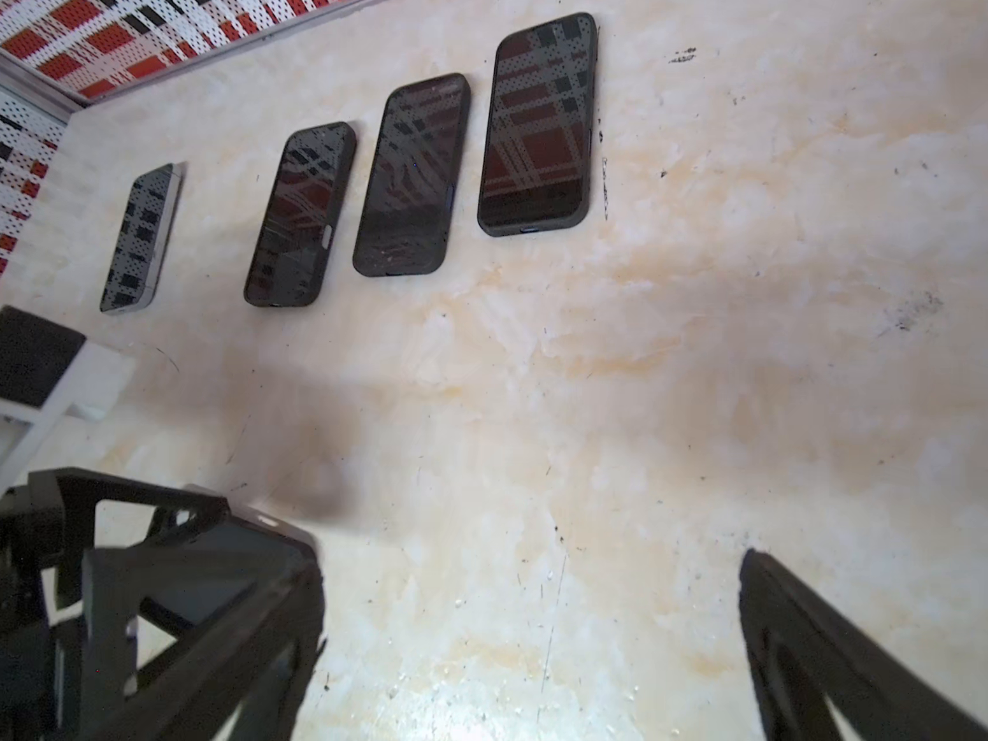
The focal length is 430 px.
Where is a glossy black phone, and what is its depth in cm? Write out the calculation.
Pixel: (316, 158)
Edge pixels: (277, 306), (325, 124)
Size in pixels = √((325 - 277)² + (306 - 124)²) = 188 px
Physical size ≈ 15.2 cm
Distance = focal length × physical size / size in pixels = 430 × 15.2 / 188 = 34.8 cm
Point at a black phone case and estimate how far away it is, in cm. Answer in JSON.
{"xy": [567, 222], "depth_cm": 25.9}
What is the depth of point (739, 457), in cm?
19.9
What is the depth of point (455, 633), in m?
0.223
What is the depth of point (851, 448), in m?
0.185
